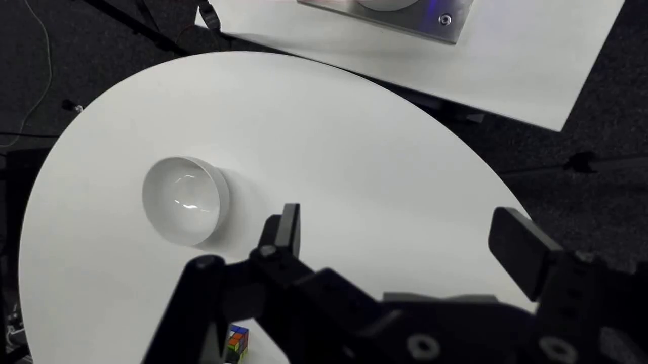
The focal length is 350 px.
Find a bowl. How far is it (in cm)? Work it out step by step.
Location: (185, 190)
Endpoints: (186, 156), (186, 245)
Apparent span = 245 - 156 = 89 px
True span: about 15.4 cm
Depth = focal length * true span / apparent span = 350 * 15.4 / 89 = 60.6 cm
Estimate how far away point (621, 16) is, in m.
1.13
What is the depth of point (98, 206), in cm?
72.8
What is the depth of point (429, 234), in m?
0.55
